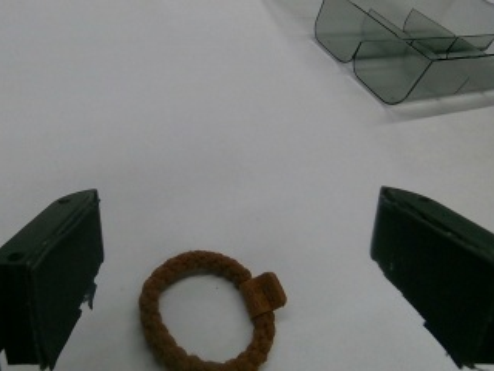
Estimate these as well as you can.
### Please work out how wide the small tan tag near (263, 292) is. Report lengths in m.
0.016 metres

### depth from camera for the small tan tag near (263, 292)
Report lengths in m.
0.134 metres

